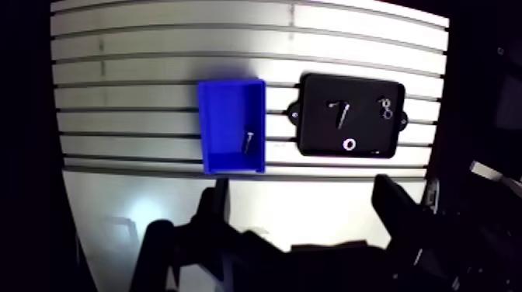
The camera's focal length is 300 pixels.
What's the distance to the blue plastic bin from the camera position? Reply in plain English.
It's roughly 52.8 cm from the lens.
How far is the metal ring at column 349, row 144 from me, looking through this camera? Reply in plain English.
Around 54.8 cm.
